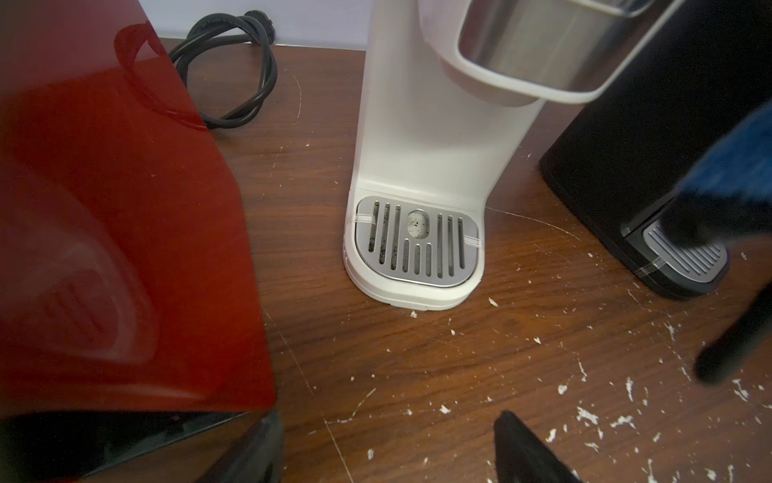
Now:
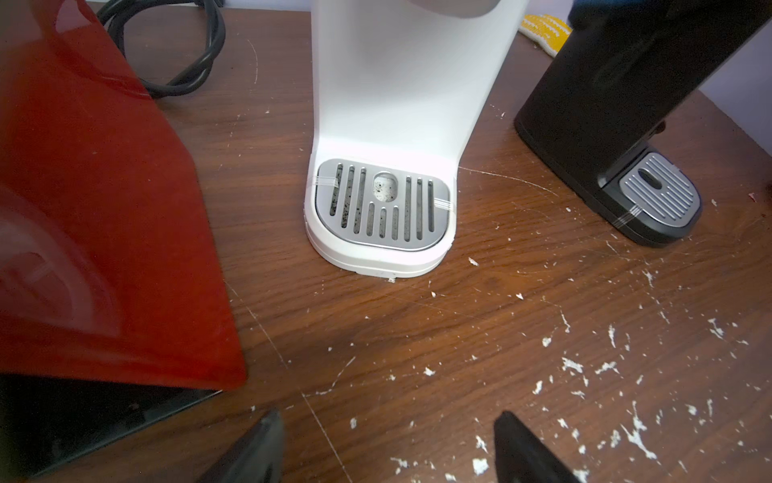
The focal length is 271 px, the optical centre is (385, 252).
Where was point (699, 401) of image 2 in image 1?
[719, 466]
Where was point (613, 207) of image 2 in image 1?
[635, 256]
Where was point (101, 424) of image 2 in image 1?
[147, 431]
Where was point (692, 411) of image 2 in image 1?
[712, 476]
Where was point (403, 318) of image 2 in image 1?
[423, 354]
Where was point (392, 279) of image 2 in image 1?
[414, 314]
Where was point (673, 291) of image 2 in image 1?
[696, 347]
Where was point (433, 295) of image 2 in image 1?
[452, 333]
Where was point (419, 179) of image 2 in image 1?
[449, 216]
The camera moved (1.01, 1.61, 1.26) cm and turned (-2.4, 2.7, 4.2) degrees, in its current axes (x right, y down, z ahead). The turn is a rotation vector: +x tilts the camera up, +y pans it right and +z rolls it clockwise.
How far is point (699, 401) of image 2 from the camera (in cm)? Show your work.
Match in image 1: (719, 466)
Lens distortion: small, but non-square pixels can throw off triangulation
Estimated depth ≈ 20.9 cm
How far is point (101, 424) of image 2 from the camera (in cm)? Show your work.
Match in image 1: (147, 431)
Lens distortion: small, but non-square pixels can throw off triangulation
Estimated depth ≈ 13.5 cm
